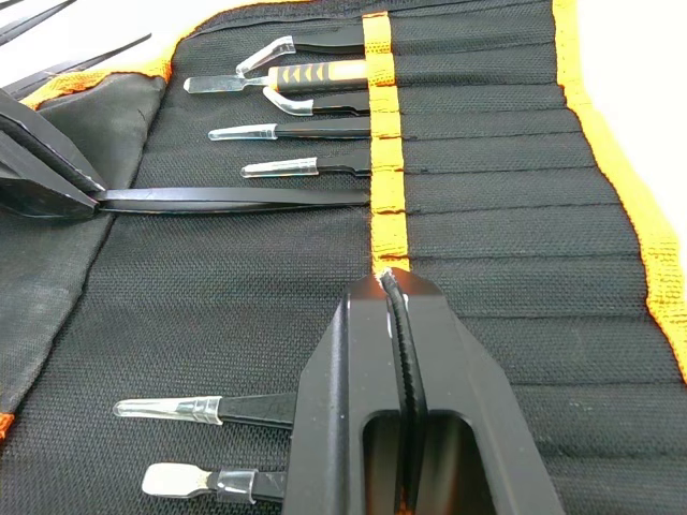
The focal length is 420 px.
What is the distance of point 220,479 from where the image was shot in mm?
90

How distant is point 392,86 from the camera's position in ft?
0.533

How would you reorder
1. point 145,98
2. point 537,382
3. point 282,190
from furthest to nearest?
point 145,98 > point 282,190 > point 537,382

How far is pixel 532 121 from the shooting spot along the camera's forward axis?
0.145 meters

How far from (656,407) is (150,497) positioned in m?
0.112

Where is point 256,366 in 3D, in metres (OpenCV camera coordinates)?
(-0.022, 0.028, 0.105)

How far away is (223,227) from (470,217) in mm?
75

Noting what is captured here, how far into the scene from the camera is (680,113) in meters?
0.142

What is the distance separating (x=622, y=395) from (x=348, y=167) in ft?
0.317

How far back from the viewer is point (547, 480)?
5.3cm

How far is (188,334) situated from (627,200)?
12.9 cm

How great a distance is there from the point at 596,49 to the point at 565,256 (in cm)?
10.9

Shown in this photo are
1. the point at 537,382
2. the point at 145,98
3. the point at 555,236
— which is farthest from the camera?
the point at 145,98

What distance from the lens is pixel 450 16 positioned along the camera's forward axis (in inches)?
6.84

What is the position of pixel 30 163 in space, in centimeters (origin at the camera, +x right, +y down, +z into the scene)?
(-9.3, -2.7, 12.3)

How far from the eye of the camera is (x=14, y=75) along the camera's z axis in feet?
0.644

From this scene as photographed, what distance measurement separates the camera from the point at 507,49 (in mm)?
165

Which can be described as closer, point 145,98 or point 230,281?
point 230,281

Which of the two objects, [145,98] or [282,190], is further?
[145,98]

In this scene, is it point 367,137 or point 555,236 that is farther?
point 367,137

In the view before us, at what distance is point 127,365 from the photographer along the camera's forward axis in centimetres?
10.7

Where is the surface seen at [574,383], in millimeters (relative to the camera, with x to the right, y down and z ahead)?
(52, 29, 94)

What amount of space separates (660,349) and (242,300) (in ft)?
0.342
